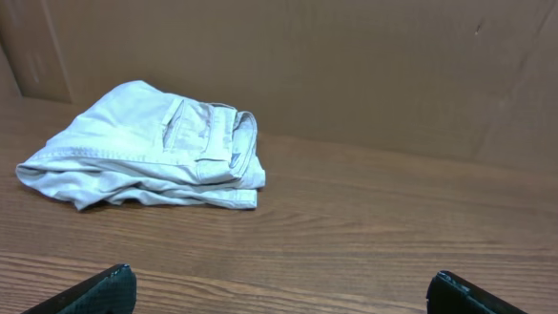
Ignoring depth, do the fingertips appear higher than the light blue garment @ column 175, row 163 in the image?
No.
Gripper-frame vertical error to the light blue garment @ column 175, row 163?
8.7 centimetres down.
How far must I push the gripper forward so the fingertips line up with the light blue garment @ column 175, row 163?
27.9 centimetres.
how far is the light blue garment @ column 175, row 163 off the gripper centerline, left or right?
13.4 centimetres to the left.
